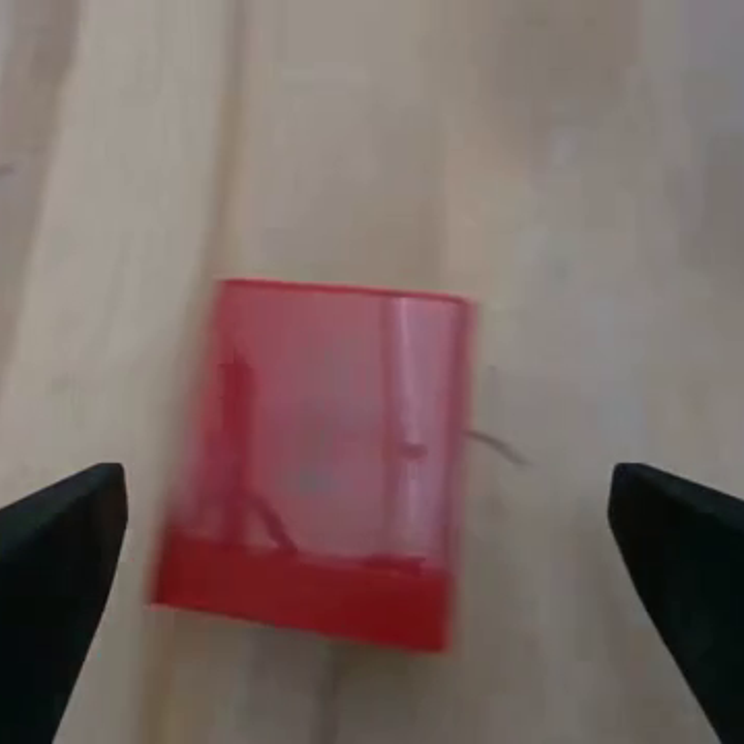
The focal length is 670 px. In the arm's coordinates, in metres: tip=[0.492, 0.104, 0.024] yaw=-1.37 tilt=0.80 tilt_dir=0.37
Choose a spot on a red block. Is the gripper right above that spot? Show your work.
Red block: pixel (317, 459)
Where the gripper would land: (367, 489)
Offset right in the image ~ -0.005 m
Offset up in the image ~ 0.000 m
Image right, in the arm's axes = (cos(yaw), sin(yaw)) = (cos(-1.37), sin(-1.37)) = (0.199, -0.980)
Image up, in the arm's axes = (-sin(yaw), cos(yaw)) = (0.980, 0.199)
Move = offset right * image right + offset up * image up = -0.005 * (0.199, -0.980) + 0.000 * (0.980, 0.199) = (-0.001, 0.005) m
Goal = tip + move = (0.492, 0.104) + (-0.001, 0.005) = (0.491, 0.109) m
Length of the move = sqrt((-0.001)**2 + 0.005**2) = 0.005 m
Lined up (within 0.02 m)? 0.005 < 0.02, so yes
